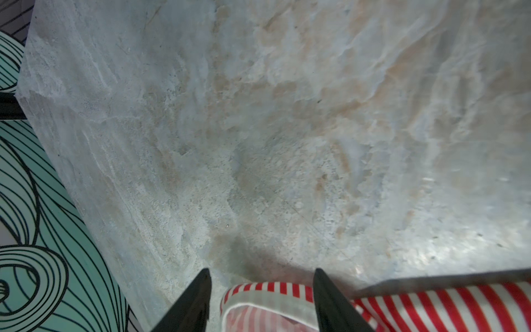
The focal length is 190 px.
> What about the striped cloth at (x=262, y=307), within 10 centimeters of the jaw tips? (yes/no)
yes
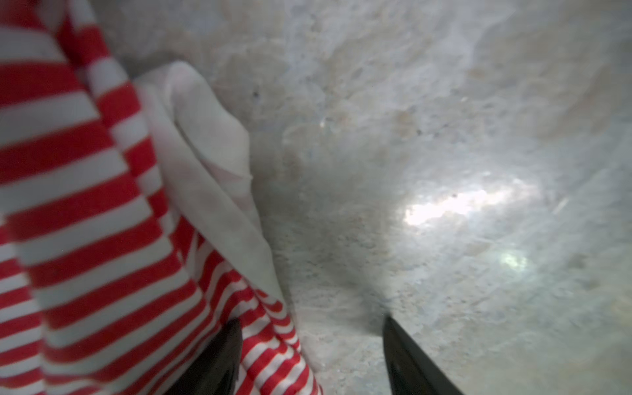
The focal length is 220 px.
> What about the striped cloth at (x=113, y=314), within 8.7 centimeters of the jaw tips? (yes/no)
yes
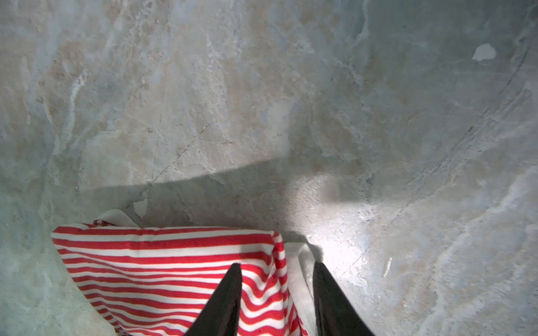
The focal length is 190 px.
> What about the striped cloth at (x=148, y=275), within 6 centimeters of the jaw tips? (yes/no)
no
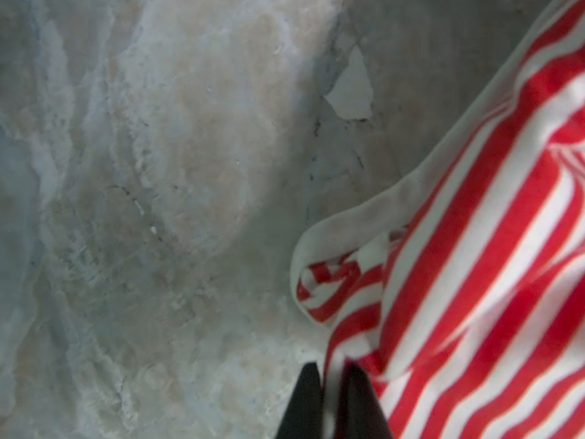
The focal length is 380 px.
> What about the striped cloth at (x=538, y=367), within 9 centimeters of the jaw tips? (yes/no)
yes
